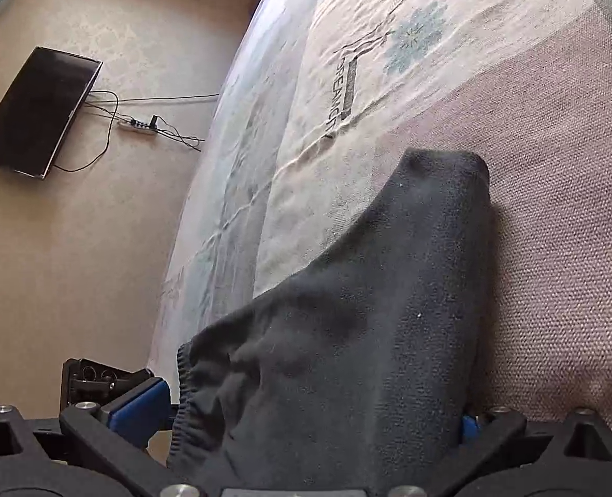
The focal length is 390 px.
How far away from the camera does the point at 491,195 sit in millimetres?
150

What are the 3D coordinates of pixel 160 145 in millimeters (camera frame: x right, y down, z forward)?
(-745, -551, 1858)

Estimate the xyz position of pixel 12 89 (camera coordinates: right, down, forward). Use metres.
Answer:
(-1.468, -0.873, 1.412)

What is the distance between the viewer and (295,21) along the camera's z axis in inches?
24.04

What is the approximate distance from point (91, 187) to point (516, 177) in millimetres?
1898

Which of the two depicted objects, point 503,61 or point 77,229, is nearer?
point 503,61

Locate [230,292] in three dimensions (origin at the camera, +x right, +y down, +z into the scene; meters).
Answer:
(-0.090, 0.051, 0.449)

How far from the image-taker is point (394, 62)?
0.261 meters

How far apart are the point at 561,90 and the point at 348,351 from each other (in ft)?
0.487

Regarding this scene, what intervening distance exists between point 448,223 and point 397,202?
43 mm

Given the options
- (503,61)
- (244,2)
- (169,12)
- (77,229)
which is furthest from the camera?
(244,2)

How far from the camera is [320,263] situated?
219 mm

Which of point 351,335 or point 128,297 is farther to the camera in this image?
point 128,297

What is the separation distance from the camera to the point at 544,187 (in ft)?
0.410

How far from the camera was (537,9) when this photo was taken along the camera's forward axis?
0.461ft

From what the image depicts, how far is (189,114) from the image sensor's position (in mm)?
1970

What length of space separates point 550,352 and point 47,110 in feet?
6.790

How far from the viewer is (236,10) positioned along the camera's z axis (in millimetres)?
2284

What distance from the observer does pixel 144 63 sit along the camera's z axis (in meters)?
1.905

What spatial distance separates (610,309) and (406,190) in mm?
95

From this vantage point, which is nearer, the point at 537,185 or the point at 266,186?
the point at 537,185

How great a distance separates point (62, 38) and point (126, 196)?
3.787 ft

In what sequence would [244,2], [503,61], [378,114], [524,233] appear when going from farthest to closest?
[244,2] → [378,114] → [503,61] → [524,233]
